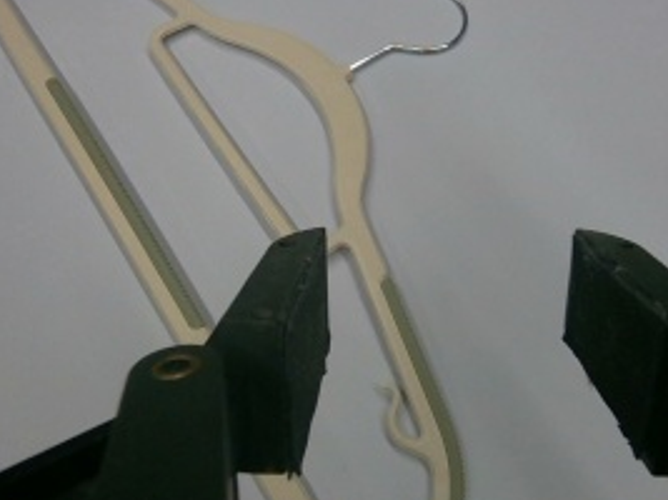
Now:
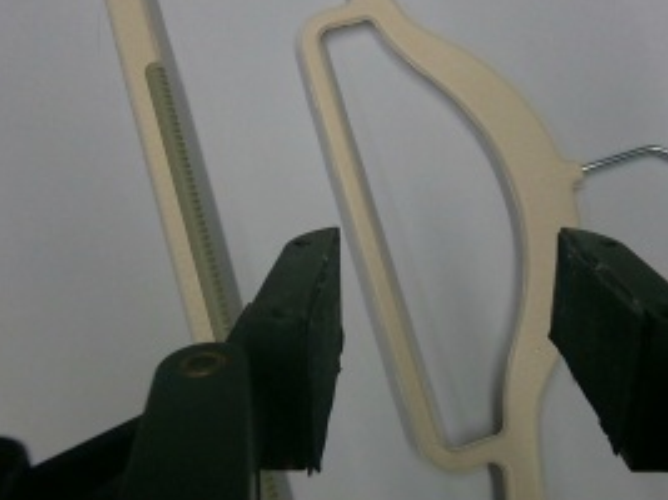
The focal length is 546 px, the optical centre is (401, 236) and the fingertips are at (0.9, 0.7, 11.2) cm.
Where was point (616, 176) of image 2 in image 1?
[376, 70]
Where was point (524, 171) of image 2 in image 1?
[315, 80]
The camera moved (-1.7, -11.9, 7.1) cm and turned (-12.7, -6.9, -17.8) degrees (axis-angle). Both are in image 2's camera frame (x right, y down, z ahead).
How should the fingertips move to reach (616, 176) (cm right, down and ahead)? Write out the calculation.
Match in image 1: (376, 70)
Lens distortion: small
Without the rotation = (376, 70) rotated by (12.7, 6.9, 17.8) degrees = (520, -63)
Shift in y = -63 − 176 = -239 px
Pixels from centre = -63 − 236 = -299 px
Depth = (focal length × move down − pixels from centre × move ahead) ÷ shift = (546 × (-11.9) − (-299) × 7.1) ÷ (-239) = (-6497.4 − (-2122.9)) ÷ (-239) = -4374.5 ÷ (-239) = 18.3 cm
Right of the camera = (x − centre x) × depth ÷ focal length = (616 − 401) × 18.3 ÷ 546 = 7.2 cm
Down from the camera = (y − centre y) × depth ÷ focal length = (176 − 236) × 18.3 ÷ 546 = -2.0 cm
From the fingertips = (right, down, depth) − fingertips = (7.2, -2.0, 18.3) − (0.9, 0.7, 11.2) = (6.3, -2.7, 7.1) cm
Between the fingers? no
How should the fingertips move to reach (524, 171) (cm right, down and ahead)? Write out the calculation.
Match in image 1: (315, 80)
Lens distortion: small
Without the rotation = (315, 80) rotated by (12.7, 6.9, 17.8) degrees = (452, -70)
Shift in y = -70 − 171 = -241 px
Pixels from centre = -70 − 236 = -306 px
Depth = (focal length × move down − pixels from centre × move ahead) ÷ shift = (546 × (-11.9) − (-306) × 7.1) ÷ (-241) = (-6497.4 − (-2172.6)) ÷ (-241) = -4324.8 ÷ (-241) = 17.9 cm
Right of the camera = (x − centre x) × depth ÷ focal length = (524 − 401) × 17.9 ÷ 546 = 4.0 cm
Down from the camera = (y − centre y) × depth ÷ focal length = (171 − 236) × 17.9 ÷ 546 = -2.1 cm
From the fingertips = (right, down, depth) − fingertips = (4.0, -2.1, 17.9) − (0.9, 0.7, 11.2) = (3.1, -2.8, 6.7) cm
Between the fingers? no
